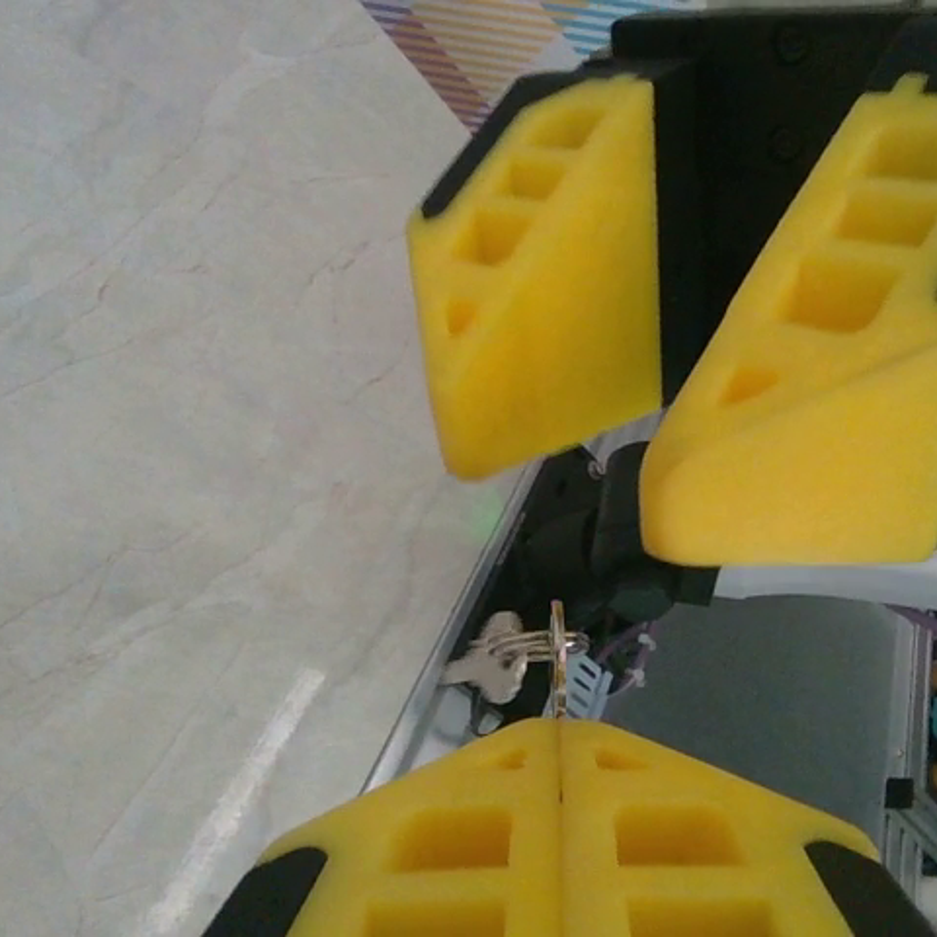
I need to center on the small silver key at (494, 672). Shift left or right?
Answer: Confirmed: left.
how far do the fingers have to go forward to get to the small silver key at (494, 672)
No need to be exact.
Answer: 11 inches ahead.
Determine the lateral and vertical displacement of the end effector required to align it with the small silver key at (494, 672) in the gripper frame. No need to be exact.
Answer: Shift 1 inch left and 9 inches down.
